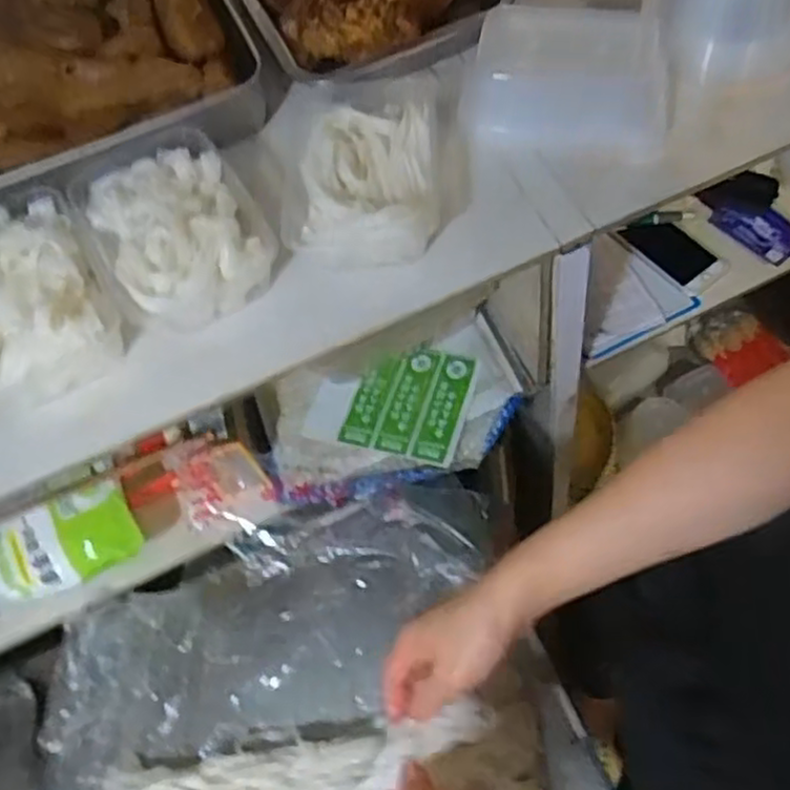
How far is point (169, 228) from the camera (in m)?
0.530
